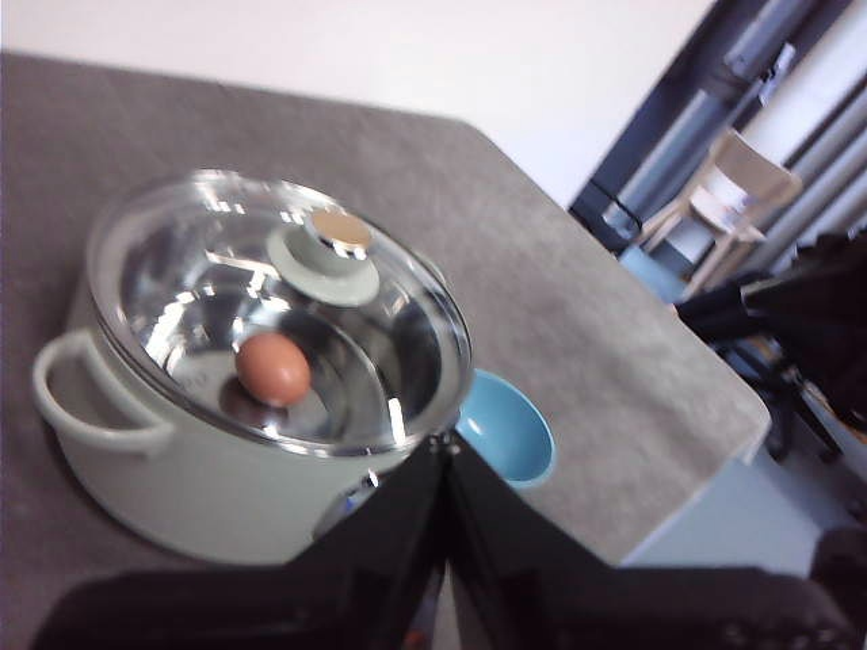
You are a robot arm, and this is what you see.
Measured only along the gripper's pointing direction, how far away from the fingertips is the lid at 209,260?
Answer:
Roughly 31.2 cm.
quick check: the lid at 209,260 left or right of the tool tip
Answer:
Left.
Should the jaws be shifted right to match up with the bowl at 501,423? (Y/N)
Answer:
Y.
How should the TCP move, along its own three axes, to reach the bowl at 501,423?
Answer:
Right 5.3 cm / down 20.8 cm / forward 37.9 cm.
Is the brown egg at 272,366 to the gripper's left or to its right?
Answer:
Left.
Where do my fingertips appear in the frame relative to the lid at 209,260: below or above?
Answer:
Below.
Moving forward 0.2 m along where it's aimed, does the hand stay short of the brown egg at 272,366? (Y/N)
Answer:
Y.
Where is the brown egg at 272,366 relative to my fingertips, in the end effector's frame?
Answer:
Left 11.1 cm / down 9.4 cm / forward 25.3 cm.
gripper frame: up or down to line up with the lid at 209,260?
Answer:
Down.
